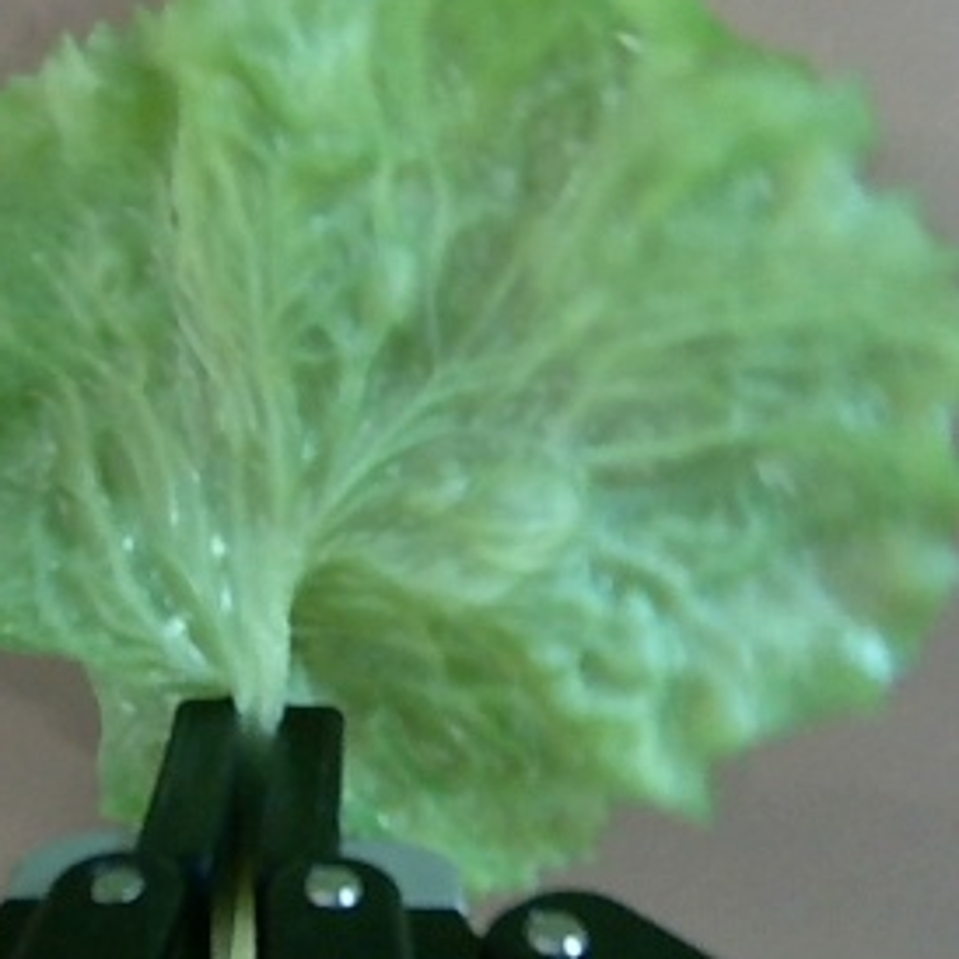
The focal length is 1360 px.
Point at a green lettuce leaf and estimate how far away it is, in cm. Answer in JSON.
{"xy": [421, 334], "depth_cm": 14.3}
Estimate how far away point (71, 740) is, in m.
0.183
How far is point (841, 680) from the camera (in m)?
0.156
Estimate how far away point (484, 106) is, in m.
0.142
